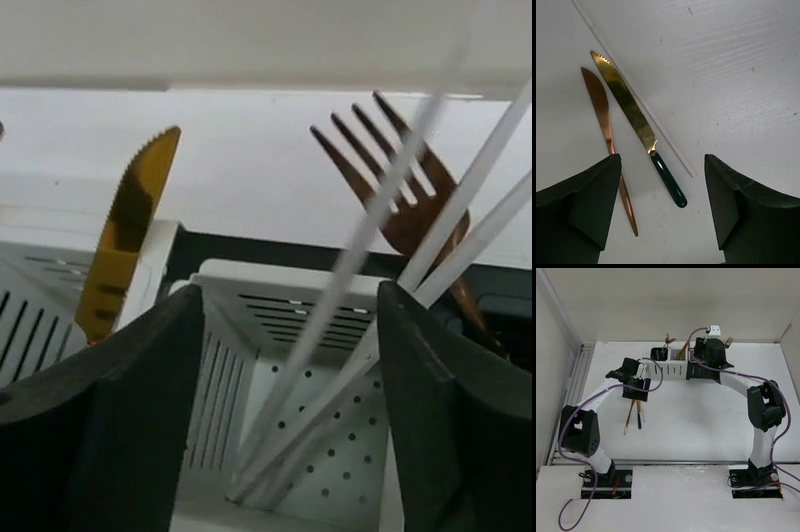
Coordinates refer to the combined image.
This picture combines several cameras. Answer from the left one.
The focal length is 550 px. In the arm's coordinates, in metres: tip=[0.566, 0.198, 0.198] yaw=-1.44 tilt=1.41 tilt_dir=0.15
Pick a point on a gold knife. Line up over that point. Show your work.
Gold knife: at (133, 235)
Spot straight below the gripper: (339, 406)
Gap right in the picture ~ -0.060 m
Gap up in the picture ~ 0.035 m
Picture right, in the arm's axes = (cos(yaw), sin(yaw)) = (cos(-1.44), sin(-1.44)) = (0.130, -0.991)
Picture up, in the arm's axes = (-sin(yaw), cos(yaw)) = (0.991, 0.130)
Move = gap right * picture right + gap up * picture up = -0.060 * (0.130, -0.991) + 0.035 * (0.991, 0.130) = (0.027, 0.064) m
New position = tip + move = (0.566, 0.198) + (0.027, 0.064) = (0.593, 0.262) m
Length of the move = sqrt(0.027**2 + 0.064**2) = 0.069 m
Already lined up (within 0.02 m)? 0.069 >= 0.02, so no
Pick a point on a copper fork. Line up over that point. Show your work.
Copper fork: at (430, 216)
Spot straight below the gripper: (339, 406)
Gap right in the picture ~ 0.040 m
Gap up in the picture ~ 0.024 m
Picture right, in the arm's axes = (cos(yaw), sin(yaw)) = (cos(-1.44), sin(-1.44)) = (0.130, -0.991)
Picture up, in the arm's axes = (-sin(yaw), cos(yaw)) = (0.991, 0.130)
Move = gap right * picture right + gap up * picture up = 0.040 * (0.130, -0.991) + 0.024 * (0.991, 0.130) = (0.029, -0.037) m
New position = tip + move = (0.566, 0.198) + (0.029, -0.037) = (0.595, 0.161) m
Length of the move = sqrt(0.029**2 + (-0.037)**2) = 0.047 m
Already lined up (within 0.02 m)? 0.047 >= 0.02, so no
